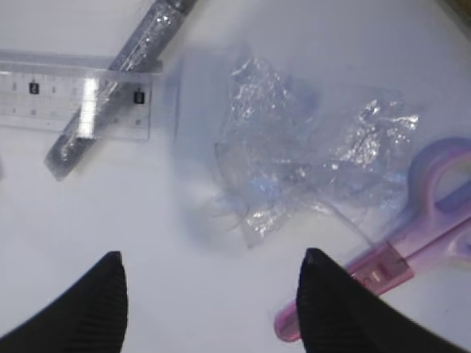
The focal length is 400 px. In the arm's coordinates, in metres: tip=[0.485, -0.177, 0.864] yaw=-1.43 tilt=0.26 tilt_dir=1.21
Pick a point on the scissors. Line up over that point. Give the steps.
Scissors: at (434, 235)
Spot straight below the gripper: (242, 187)
Gap right in the image ≈ 0.083 m
Gap up in the image ≈ -0.013 m
Image right, in the arm's axes = (cos(yaw), sin(yaw)) = (cos(-1.43), sin(-1.43)) = (0.140, -0.990)
Image up, in the arm's axes = (-sin(yaw), cos(yaw)) = (0.990, 0.140)
Move = gap right × image right + gap up × image up = 0.083 × (0.140, -0.990) + (-0.013) × (0.990, 0.140) = (-0.001, -0.084) m
Goal = tip + move = (0.485, -0.177) + (-0.001, -0.084) = (0.484, -0.261) m
Distance to move = √((-0.001)² + (-0.084)²) = 0.084 m
Lined up already (within 0.02 m)? 0.084 ≥ 0.02, so no
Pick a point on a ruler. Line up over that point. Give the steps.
Ruler: at (21, 95)
Spot straight below the gripper: (242, 187)
Gap right in the image ≈ -0.102 m
Gap up in the image ≈ 0.043 m
Image right, in the arm's axes = (cos(yaw), sin(yaw)) = (cos(-1.43), sin(-1.43)) = (0.140, -0.990)
Image up, in the arm's axes = (-sin(yaw), cos(yaw)) = (0.990, 0.140)
Move = gap right × image right + gap up × image up = -0.102 × (0.140, -0.990) + 0.043 × (0.990, 0.140) = (0.028, 0.107) m
Goal = tip + move = (0.485, -0.177) + (0.028, 0.107) = (0.513, -0.070) m
Distance to move = √(0.028² + 0.107²) = 0.111 m
Lined up already (within 0.02 m)? 0.111 ≥ 0.02, so no
